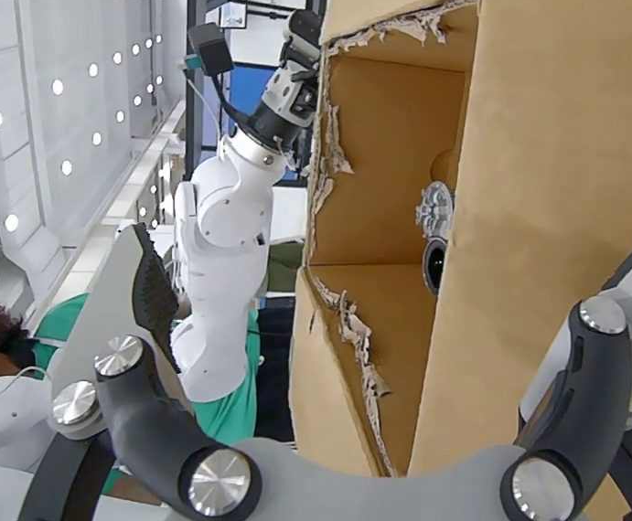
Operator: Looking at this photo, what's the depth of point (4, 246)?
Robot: 483.8 cm.
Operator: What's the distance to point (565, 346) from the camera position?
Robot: 7.9 cm.
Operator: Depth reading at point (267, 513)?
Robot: 6.4 cm.
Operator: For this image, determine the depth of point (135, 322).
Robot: 10.1 cm.
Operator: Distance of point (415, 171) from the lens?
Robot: 42.3 cm.
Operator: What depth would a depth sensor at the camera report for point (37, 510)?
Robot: 8.5 cm.
